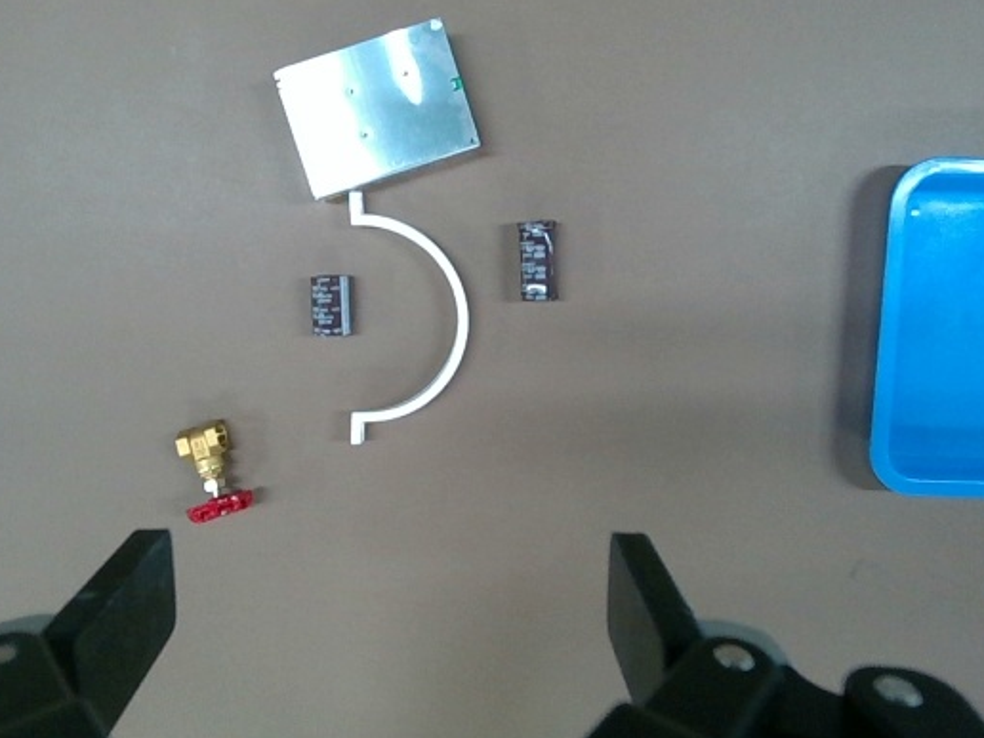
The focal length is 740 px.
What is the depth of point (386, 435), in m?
0.604
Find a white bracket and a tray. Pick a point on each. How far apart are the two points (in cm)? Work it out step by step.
White bracket: pixel (361, 218), depth ≈ 56.5 cm
Tray: pixel (958, 361), depth ≈ 59.7 cm
Difference across the image ≈ 49.6 cm
Depth difference = 59.7 − 56.5 = 3.2 cm
Total distance = √(difference across the image² + depth difference²) = √(49.6² + 3.2²) = 49.7 cm
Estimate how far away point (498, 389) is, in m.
0.601
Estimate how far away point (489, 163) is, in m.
0.586
